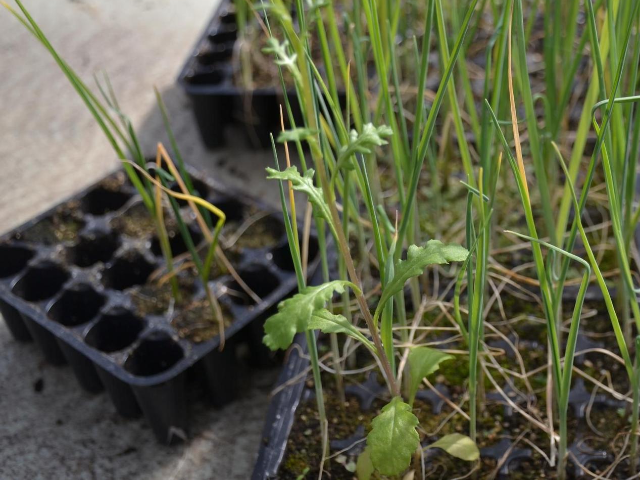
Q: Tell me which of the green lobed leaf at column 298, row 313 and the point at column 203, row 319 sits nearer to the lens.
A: The green lobed leaf at column 298, row 313.
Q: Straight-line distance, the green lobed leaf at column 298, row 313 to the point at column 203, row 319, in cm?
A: Roughly 28.1 centimetres.
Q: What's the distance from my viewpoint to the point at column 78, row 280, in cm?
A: Roughly 91.8 centimetres.
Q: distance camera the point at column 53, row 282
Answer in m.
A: Roughly 0.942 metres.
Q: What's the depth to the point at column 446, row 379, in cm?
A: Roughly 83.8 centimetres.
